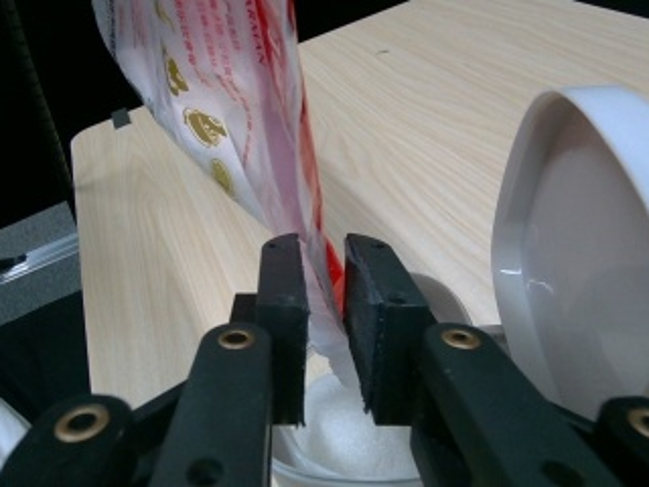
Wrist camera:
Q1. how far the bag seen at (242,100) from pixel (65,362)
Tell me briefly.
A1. It comes to 35.6 centimetres.

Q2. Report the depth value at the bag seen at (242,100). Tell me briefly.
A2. It's 12.5 centimetres away.

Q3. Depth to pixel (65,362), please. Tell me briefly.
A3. 37.3 centimetres from the camera.

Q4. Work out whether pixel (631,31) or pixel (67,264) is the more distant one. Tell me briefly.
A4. Pixel (67,264), it's more distant.

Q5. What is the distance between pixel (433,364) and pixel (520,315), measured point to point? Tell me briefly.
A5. Somewhere around 7.9 centimetres.

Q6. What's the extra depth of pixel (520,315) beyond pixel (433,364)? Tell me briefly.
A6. Estimated 6.7 centimetres.

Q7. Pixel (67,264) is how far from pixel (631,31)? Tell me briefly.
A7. Around 135.5 centimetres.

